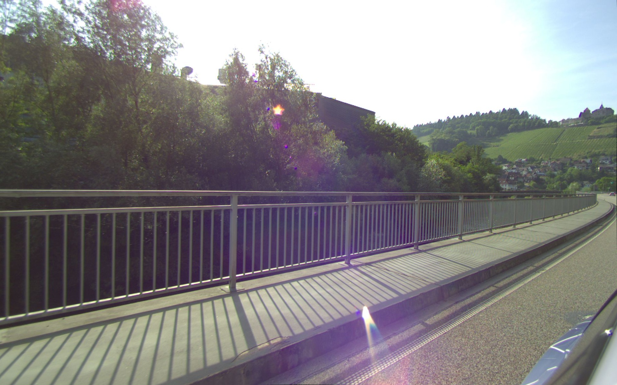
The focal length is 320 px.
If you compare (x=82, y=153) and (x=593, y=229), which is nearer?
(x=593, y=229)

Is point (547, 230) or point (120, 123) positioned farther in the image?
point (120, 123)

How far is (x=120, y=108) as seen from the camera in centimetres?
1586

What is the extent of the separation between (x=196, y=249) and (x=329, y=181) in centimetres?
1207

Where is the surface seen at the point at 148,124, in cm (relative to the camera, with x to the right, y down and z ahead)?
(-782, -314, 1604)

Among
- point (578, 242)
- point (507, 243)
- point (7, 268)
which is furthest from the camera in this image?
point (7, 268)

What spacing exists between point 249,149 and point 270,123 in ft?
10.8

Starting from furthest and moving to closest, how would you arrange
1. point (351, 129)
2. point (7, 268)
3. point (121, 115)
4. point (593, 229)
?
1. point (351, 129)
2. point (7, 268)
3. point (121, 115)
4. point (593, 229)

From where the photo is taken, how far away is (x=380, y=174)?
3891cm

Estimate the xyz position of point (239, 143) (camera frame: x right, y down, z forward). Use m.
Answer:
(-5.45, -3.62, 26.69)

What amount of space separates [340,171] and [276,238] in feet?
26.8

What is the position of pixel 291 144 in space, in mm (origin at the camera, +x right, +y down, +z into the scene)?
(-1163, -3736, 28082)

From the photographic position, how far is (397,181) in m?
36.6

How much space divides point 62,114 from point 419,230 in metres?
21.5

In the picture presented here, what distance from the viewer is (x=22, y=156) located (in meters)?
16.5

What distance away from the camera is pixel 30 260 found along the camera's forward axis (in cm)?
1752

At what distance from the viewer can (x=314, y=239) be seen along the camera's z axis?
28.8 m

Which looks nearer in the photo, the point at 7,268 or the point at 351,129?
the point at 7,268

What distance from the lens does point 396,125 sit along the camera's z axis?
177ft

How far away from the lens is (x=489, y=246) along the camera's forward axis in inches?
288

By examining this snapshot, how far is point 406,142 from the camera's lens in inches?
2015

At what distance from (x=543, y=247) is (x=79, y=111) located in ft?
72.3

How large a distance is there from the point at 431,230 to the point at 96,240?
59.0 feet
